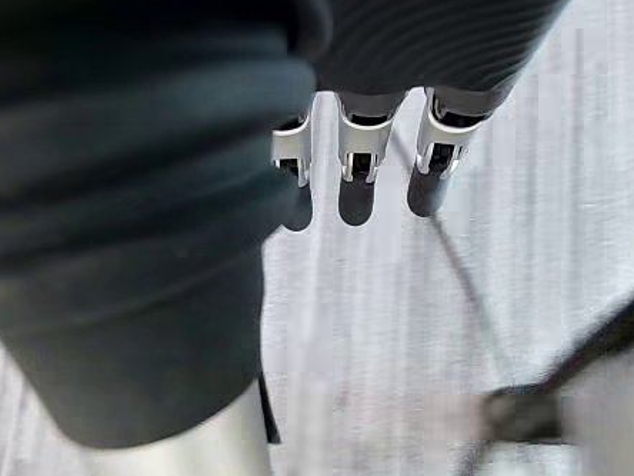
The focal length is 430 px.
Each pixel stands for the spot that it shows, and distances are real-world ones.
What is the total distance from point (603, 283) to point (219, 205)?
0.55m

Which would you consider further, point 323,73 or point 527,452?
point 527,452

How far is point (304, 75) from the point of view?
0.215 feet

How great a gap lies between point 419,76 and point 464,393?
1.678 ft

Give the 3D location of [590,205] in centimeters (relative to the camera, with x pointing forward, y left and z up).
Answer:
(50.8, -32.3, 3.9)

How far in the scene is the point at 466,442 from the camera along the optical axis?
51.3cm

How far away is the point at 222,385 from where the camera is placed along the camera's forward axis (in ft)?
0.22

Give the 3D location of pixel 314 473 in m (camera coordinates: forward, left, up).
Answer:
(0.572, 0.003, -0.318)

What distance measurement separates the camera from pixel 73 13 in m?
0.04

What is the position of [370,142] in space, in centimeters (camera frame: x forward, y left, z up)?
(15.6, -1.9, 3.5)

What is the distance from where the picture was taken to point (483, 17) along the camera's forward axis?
0.246 feet

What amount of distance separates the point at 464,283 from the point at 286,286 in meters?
0.25

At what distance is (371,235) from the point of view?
0.60 metres

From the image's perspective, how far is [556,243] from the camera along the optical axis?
1.685ft

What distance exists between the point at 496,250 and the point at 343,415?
293mm

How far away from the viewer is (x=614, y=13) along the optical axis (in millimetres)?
535

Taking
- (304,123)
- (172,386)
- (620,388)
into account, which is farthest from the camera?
(304,123)

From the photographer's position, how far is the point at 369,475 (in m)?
0.55

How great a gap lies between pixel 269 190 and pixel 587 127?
0.58 metres

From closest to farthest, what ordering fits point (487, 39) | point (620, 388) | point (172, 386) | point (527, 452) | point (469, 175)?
point (172, 386) < point (487, 39) < point (620, 388) < point (527, 452) < point (469, 175)

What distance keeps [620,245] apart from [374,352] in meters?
0.32

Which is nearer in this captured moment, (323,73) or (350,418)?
(323,73)

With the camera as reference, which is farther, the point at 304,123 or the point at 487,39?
the point at 304,123
